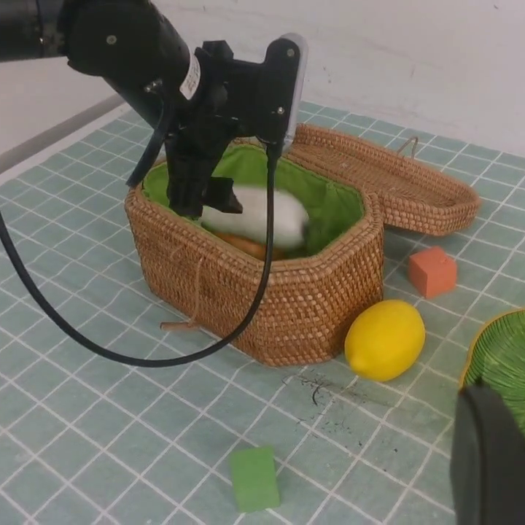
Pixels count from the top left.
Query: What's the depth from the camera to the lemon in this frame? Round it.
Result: Somewhere near 59 centimetres.
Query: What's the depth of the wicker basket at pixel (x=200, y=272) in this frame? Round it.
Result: Somewhere near 63 centimetres.
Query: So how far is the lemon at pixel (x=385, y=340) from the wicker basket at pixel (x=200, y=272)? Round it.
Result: About 18 centimetres, straight-line.
